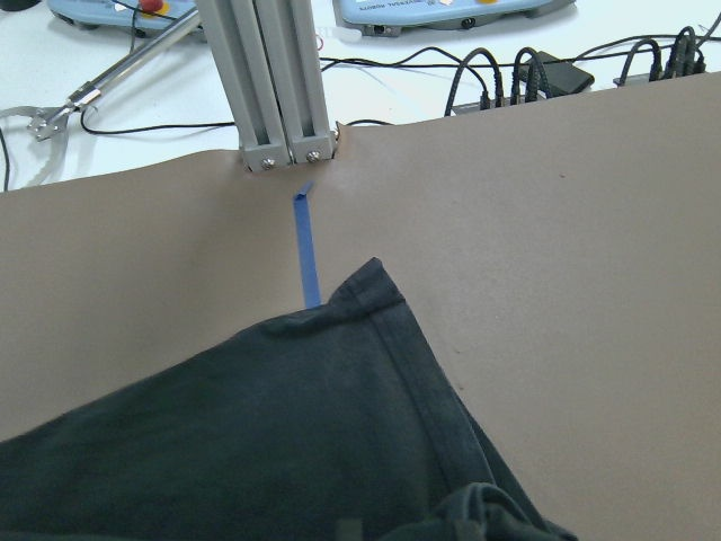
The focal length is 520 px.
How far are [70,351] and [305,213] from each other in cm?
17.1

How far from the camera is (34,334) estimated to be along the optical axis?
0.325 metres

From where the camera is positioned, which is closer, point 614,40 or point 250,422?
point 250,422

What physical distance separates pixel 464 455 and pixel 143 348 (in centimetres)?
19.7

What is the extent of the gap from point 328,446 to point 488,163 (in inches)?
8.96

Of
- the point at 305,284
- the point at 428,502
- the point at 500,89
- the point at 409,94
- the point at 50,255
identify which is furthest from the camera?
the point at 409,94

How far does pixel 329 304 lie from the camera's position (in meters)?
0.312

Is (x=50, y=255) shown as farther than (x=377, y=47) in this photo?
No

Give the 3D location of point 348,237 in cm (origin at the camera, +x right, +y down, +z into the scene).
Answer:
(-0.9, -2.1, 35.1)

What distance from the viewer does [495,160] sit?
14.92 inches

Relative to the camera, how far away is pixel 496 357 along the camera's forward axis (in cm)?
29.7

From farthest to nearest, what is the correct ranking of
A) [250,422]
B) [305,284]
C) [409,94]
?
1. [409,94]
2. [305,284]
3. [250,422]

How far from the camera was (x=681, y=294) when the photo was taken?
0.310 metres

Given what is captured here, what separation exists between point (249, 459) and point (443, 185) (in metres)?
0.220

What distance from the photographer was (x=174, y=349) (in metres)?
0.314

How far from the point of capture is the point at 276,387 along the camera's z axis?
0.947 feet

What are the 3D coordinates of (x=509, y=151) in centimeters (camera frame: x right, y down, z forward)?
(10.9, -8.6, 38.3)

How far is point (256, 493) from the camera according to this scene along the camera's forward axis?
0.259m

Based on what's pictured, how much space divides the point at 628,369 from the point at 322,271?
0.188 m

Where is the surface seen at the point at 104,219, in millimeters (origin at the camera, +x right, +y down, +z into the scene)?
(-185, -36, 373)

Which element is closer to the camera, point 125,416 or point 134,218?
point 125,416

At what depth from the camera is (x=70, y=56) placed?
0.671 m

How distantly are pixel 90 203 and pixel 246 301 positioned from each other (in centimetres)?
15.3
